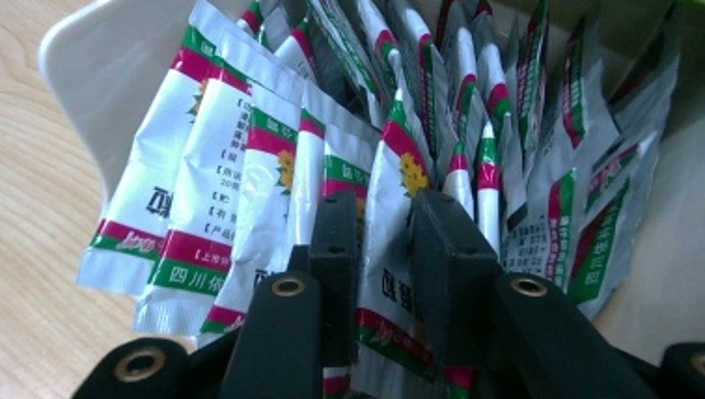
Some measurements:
Comparing how far the spot at x=547, y=304 and the spot at x=137, y=122 are from the camera, the farther is the spot at x=137, y=122.
Comparing how far the spot at x=122, y=36 and the spot at x=472, y=325 are from the camera, the farther is the spot at x=122, y=36.
Comparing how far the box wall located at x=90, y=68 and the spot at x=323, y=107 are from the camera, the farther is the spot at x=323, y=107.
Comparing how far the spot at x=387, y=103 and the spot at x=571, y=314 are from the camera, the farther is the spot at x=387, y=103.
